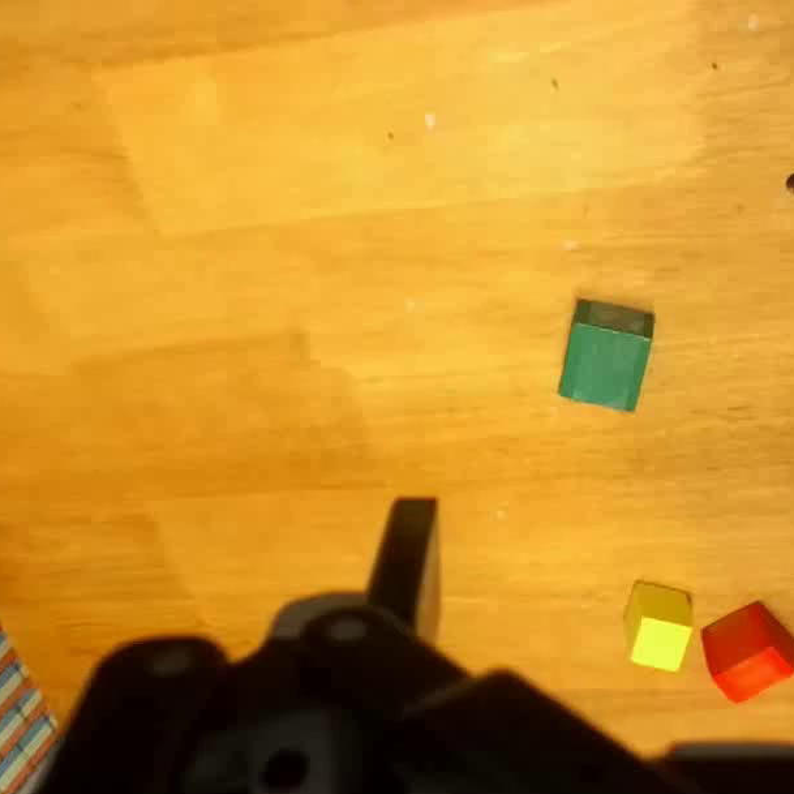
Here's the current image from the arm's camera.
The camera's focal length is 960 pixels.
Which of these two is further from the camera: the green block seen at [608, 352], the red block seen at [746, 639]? The red block.
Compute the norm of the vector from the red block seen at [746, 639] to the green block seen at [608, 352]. About 188 mm.
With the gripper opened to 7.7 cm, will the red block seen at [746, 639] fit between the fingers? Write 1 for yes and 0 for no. 1
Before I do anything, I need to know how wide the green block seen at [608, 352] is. About 36 mm.
